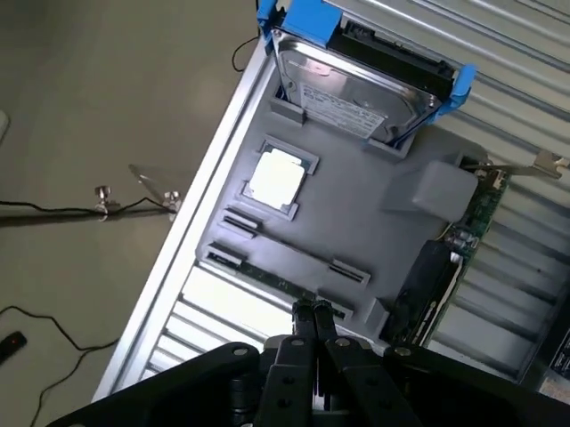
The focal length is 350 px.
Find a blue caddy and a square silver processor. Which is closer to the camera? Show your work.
Blue caddy: at (312, 20), depth: about 17.7 cm
Square silver processor: at (277, 175), depth: about 31.9 cm
Comparison: 17.7 < 31.9
Closer to the camera: blue caddy
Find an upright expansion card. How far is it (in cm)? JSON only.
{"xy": [444, 268], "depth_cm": 25.4}
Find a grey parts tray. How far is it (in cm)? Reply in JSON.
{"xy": [356, 205], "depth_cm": 32.8}
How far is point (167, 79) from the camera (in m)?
1.244
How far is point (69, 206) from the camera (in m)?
1.277
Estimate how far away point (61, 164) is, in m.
1.280
